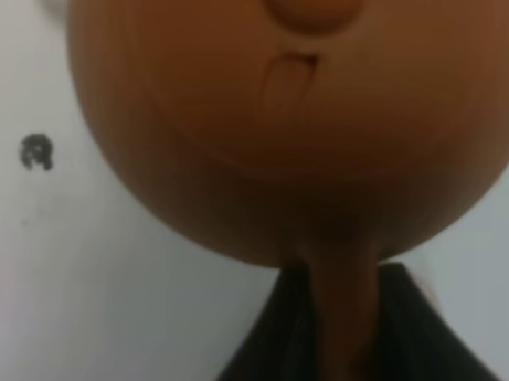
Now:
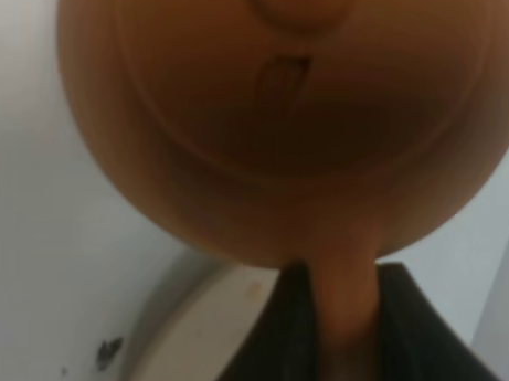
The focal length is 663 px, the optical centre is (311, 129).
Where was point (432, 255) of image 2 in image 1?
out of view
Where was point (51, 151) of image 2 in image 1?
[136, 226]
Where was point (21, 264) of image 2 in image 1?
[134, 327]
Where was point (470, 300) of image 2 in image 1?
out of view
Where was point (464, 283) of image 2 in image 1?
out of view
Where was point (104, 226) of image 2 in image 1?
[196, 281]
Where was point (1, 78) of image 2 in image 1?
[82, 176]
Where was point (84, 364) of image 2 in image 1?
out of view
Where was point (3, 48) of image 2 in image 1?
[78, 151]
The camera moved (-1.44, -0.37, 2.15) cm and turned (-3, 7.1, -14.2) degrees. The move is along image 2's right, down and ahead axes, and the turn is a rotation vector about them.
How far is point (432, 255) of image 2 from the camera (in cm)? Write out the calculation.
Same point in image 1: out of view, so can't triangulate
Estimated depth ~ 35.1 cm
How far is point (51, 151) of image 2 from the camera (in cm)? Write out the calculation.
Same point in image 1: (136, 226)
Lens distortion: small
With the camera's turn undone = (136, 226) rotated by (3, -7.1, 14.2) degrees = (31, 137)
Parallax in x = 31 - 51 = -20 px
Pixels from centre = 31 - 311 = -280 px
Depth = (focal length * move right - pixels from centre * move ahead) / parallax = (663 * (-1.44) - (-280) * 2.15) / (-20) = (-954.72 - (-602)) / (-20) = -352.72 / (-20) = 17.6 cm
